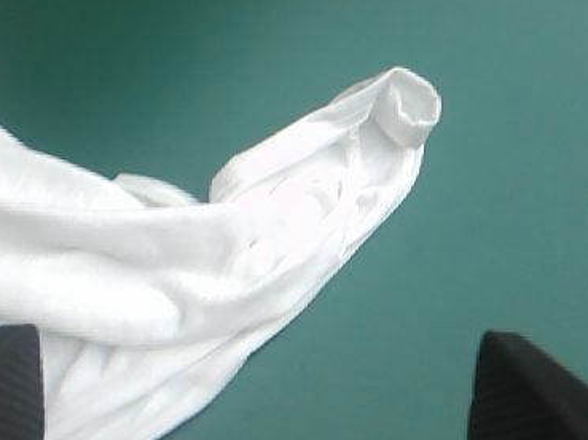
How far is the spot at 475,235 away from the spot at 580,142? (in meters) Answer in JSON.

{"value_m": 0.104}

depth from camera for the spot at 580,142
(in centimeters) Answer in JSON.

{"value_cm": 52.5}

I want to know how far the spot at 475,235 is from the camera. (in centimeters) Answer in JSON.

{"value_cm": 48.7}

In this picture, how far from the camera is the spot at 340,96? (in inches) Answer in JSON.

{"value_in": 20.0}

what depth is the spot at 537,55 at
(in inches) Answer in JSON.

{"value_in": 21.5}

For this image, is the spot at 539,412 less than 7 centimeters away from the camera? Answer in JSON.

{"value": false}

